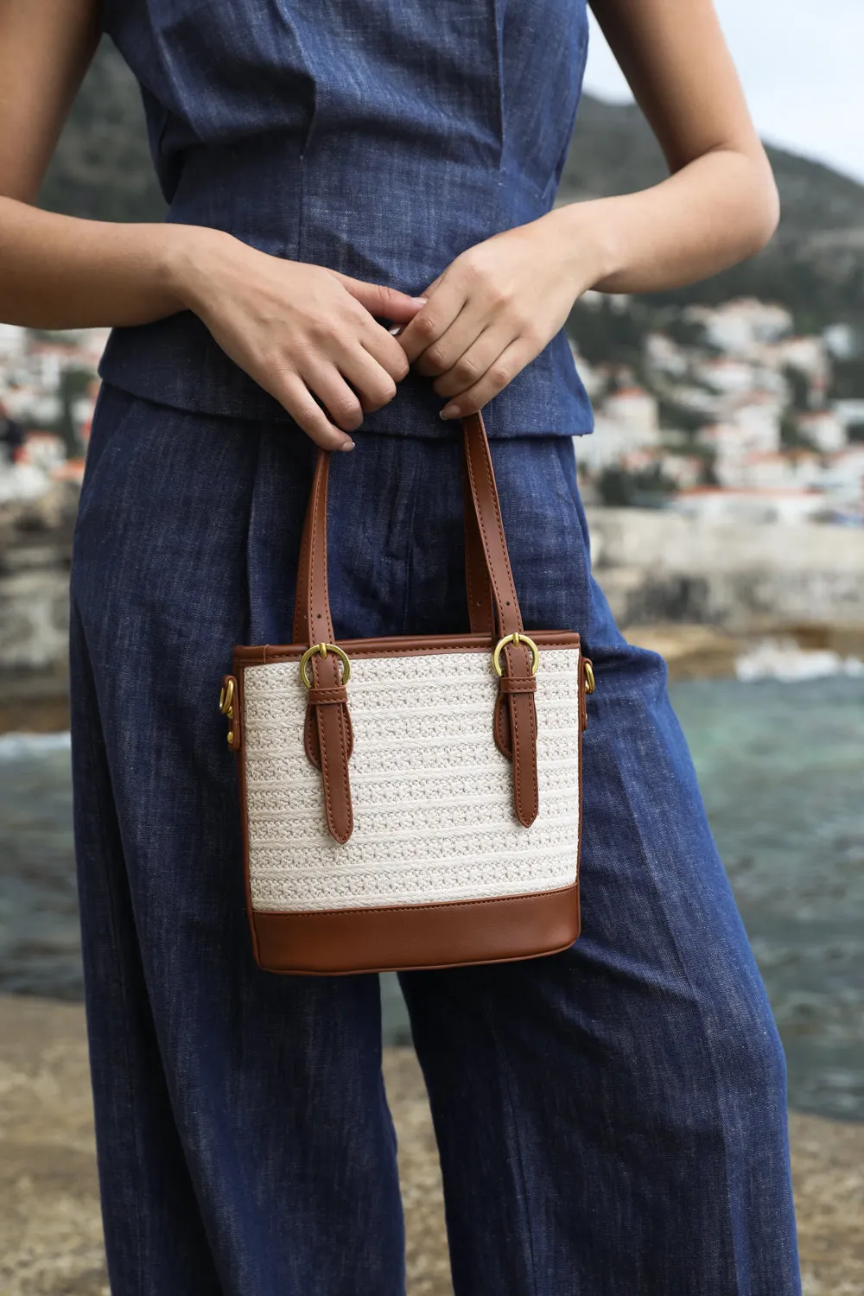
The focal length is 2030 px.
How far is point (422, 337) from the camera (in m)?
1.21
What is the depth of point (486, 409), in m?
1.26
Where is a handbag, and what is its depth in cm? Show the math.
Position in the image: (409, 771)
Edges: (386, 969), (464, 417)
Apparent span = √((464 − 386)² + (969 − 417)²) = 557 px
True span ≈ 33.0 cm
Distance from the camera = focal length × true span ÷ apparent span = 2030 × 33.0 ÷ 557 = 120.3 cm
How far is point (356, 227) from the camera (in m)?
1.25
